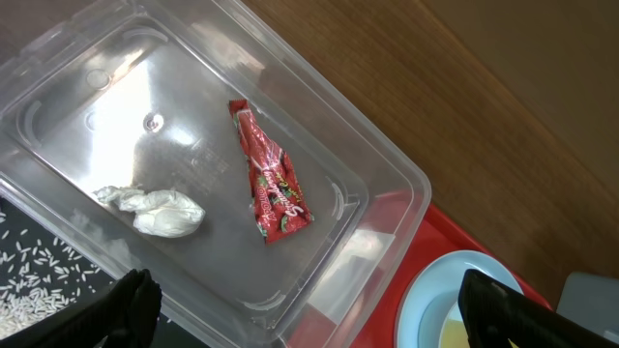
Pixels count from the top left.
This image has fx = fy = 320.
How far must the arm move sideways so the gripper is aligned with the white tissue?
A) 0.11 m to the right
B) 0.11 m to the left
B
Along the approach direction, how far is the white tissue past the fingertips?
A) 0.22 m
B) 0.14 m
B
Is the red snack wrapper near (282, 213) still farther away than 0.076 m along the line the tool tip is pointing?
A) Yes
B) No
A
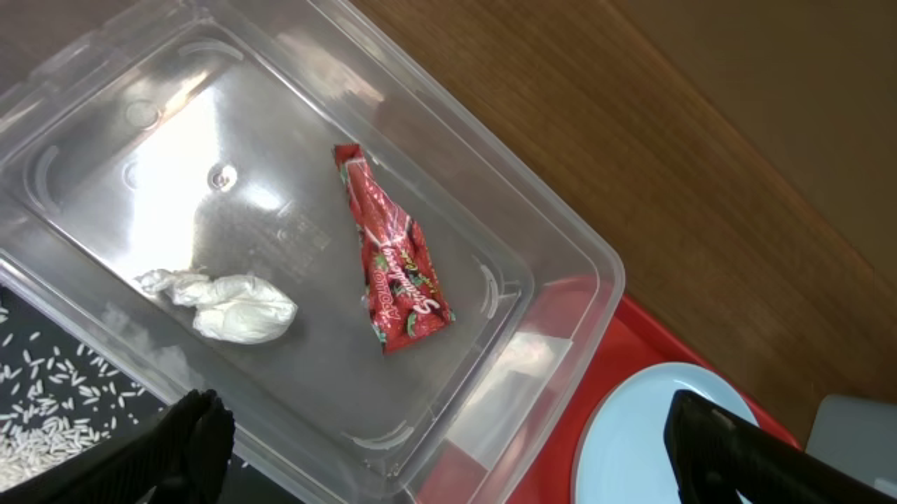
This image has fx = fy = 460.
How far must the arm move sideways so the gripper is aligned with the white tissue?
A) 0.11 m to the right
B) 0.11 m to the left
B
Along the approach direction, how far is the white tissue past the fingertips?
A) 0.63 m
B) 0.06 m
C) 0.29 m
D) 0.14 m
D
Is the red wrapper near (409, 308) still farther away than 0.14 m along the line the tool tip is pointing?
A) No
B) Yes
B
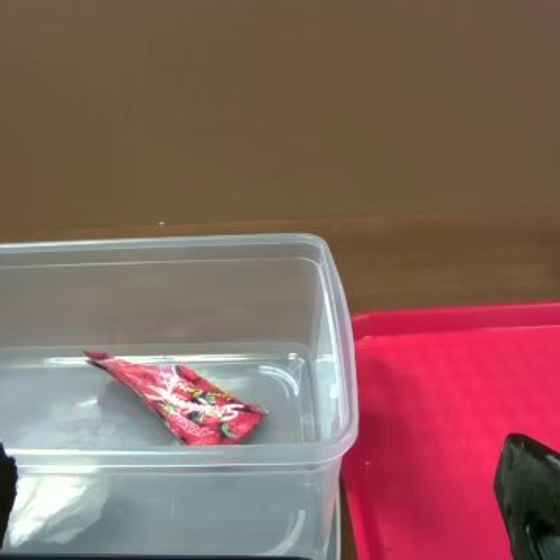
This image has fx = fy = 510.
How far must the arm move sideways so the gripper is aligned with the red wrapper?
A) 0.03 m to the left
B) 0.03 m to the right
A
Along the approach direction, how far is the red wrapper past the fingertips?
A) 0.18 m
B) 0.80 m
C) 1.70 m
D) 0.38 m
A
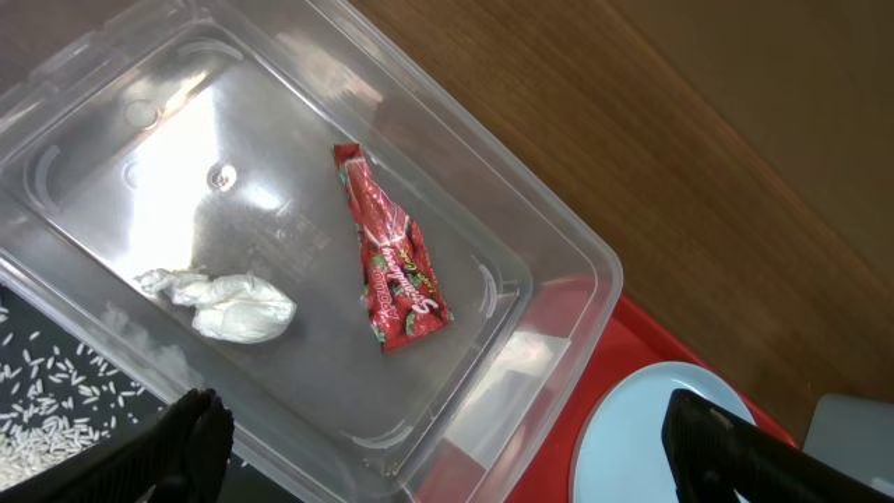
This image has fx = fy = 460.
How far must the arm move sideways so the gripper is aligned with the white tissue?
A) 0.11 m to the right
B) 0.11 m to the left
B
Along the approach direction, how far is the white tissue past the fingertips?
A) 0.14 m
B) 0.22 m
A
